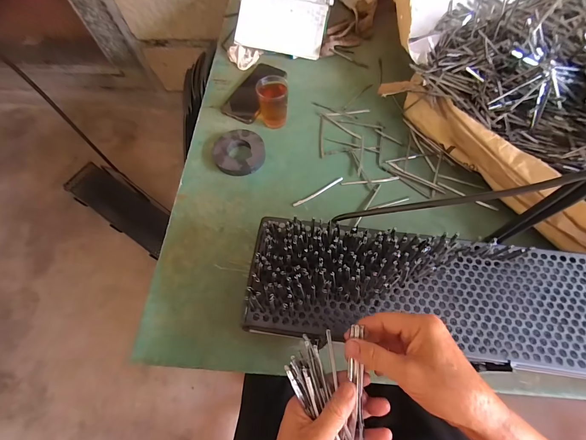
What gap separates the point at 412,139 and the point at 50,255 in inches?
53.22

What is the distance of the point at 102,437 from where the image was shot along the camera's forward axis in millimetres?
868

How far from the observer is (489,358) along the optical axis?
315 mm

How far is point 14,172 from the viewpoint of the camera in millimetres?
1313

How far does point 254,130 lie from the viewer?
573mm

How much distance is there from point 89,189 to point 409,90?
1.277 metres

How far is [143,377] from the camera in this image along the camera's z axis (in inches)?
36.56

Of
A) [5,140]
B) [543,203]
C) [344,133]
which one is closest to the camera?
[543,203]

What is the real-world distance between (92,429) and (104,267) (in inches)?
20.70

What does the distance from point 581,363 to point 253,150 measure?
1.747ft

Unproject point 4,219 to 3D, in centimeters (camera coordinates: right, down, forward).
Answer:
(-118.6, -0.1, 115.9)

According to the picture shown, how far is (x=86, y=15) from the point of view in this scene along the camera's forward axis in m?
1.051

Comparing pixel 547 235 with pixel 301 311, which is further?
pixel 547 235

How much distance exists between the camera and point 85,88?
1.335 metres

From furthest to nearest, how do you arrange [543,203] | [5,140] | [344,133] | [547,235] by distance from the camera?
[5,140] > [344,133] > [547,235] > [543,203]

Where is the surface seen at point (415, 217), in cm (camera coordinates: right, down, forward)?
(20.8, -0.5, 47.8)

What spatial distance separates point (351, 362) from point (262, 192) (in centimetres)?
32.0

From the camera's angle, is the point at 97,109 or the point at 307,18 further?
the point at 97,109

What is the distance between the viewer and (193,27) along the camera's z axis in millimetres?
1052

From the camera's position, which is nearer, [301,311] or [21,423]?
[301,311]

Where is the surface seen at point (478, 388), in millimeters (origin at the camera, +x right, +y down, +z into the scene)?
(148, 134, 224)

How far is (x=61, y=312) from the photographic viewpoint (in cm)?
103.0

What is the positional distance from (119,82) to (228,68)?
112.1 centimetres
